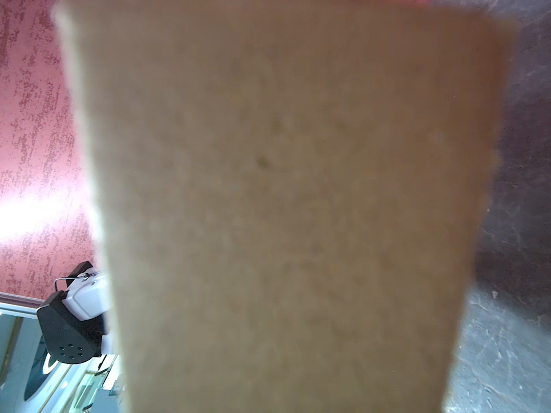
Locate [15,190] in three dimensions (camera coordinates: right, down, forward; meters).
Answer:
(-0.660, -0.039, 0.638)

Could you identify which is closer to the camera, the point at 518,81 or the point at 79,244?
the point at 518,81

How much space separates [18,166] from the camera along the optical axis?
627mm

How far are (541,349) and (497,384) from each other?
4.6 cm

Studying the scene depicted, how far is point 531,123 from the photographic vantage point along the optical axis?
218 mm

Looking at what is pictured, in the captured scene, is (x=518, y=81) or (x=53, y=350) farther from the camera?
(x=53, y=350)

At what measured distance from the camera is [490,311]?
0.674 ft

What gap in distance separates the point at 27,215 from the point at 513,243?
98.3cm

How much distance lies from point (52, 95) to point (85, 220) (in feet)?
1.00

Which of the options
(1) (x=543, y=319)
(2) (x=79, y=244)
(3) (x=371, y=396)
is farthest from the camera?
(2) (x=79, y=244)

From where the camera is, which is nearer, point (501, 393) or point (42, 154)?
point (501, 393)

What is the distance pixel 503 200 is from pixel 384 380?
0.27 m

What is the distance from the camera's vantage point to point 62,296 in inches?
14.87

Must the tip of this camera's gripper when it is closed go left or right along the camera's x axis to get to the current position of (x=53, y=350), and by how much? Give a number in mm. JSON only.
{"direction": "left", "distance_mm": 330}

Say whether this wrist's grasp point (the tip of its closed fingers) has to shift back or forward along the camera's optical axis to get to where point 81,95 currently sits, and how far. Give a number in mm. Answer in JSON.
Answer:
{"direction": "back", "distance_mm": 52}

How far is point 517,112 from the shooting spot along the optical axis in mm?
233

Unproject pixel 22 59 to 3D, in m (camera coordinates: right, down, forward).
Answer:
(-0.590, -0.323, 0.577)

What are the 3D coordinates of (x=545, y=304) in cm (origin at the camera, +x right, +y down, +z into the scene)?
(21.8, 7.4, 17.4)

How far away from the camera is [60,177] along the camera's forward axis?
25.58 inches

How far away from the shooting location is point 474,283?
224mm

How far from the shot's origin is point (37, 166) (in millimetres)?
635

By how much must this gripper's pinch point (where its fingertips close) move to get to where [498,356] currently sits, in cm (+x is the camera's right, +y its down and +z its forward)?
(18.9, 7.4, 9.7)

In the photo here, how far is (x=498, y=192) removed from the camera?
0.23 metres

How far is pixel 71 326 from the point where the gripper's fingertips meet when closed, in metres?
0.42

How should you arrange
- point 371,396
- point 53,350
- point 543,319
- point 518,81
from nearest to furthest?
point 371,396
point 543,319
point 518,81
point 53,350
